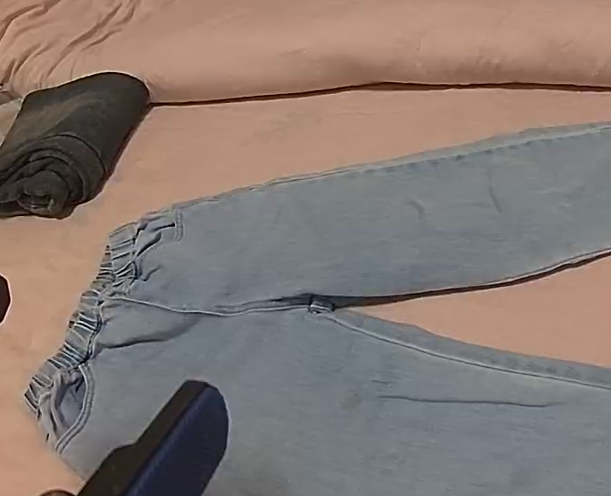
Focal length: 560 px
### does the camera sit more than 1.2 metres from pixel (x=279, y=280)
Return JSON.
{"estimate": false}

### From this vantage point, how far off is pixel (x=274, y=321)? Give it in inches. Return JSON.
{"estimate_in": 17.9}

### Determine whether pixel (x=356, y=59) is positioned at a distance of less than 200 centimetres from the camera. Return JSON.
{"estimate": true}

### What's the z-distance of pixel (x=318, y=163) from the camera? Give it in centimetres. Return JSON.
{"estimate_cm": 57.8}

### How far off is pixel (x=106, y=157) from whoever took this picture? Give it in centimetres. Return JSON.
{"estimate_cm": 68.6}

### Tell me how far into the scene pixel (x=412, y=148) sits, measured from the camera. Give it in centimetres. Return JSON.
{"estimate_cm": 55.0}

